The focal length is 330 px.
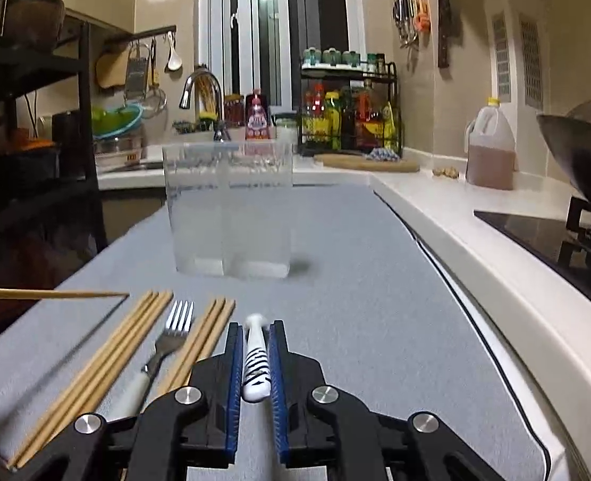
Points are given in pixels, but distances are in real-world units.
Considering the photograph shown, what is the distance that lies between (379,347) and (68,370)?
10.16 inches

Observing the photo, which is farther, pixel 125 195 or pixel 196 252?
pixel 125 195

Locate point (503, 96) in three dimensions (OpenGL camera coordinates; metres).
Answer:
(0.661, 0.448, -0.794)

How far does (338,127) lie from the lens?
1242 mm

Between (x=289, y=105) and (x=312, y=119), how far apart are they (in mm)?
273

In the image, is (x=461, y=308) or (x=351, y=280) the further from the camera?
(x=351, y=280)

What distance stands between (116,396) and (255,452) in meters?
0.108

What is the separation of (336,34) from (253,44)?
395 millimetres

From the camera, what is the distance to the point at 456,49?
2.660 feet

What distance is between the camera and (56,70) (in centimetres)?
60.8

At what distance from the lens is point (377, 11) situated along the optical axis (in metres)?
1.184

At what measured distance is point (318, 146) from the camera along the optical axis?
1.245m

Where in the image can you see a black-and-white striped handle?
(256, 362)

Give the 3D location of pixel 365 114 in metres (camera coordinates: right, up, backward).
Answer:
(0.286, 0.492, -1.200)

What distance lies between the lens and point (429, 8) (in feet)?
2.572

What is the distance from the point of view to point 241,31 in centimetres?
133.0

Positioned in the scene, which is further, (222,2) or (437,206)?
(222,2)

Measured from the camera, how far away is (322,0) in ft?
4.092
